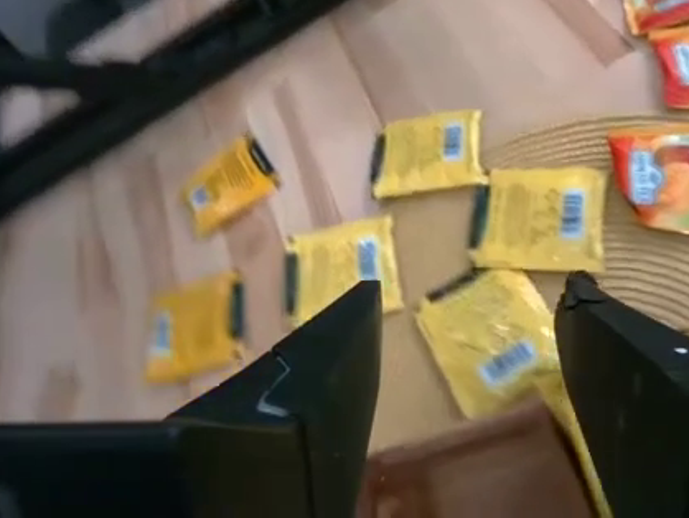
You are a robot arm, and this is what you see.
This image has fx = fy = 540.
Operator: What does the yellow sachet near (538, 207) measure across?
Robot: Best guess: 7 centimetres.
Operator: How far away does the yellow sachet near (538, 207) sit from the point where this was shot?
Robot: I'd estimate 31 centimetres.
